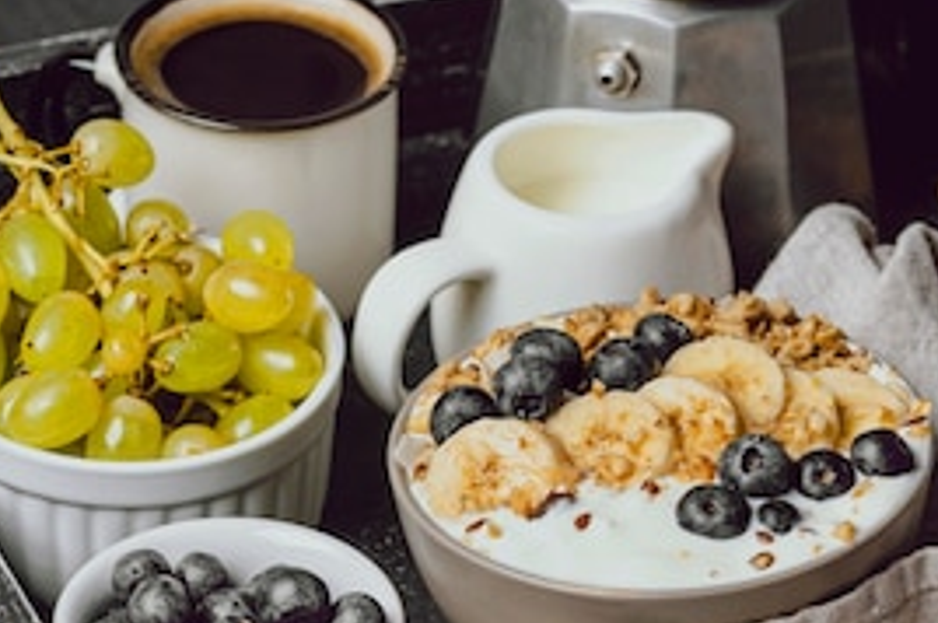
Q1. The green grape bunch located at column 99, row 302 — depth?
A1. 1.33 metres.

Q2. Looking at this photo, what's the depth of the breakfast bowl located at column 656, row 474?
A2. 1.25 metres.

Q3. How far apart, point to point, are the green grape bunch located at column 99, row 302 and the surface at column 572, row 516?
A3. 0.14 metres.

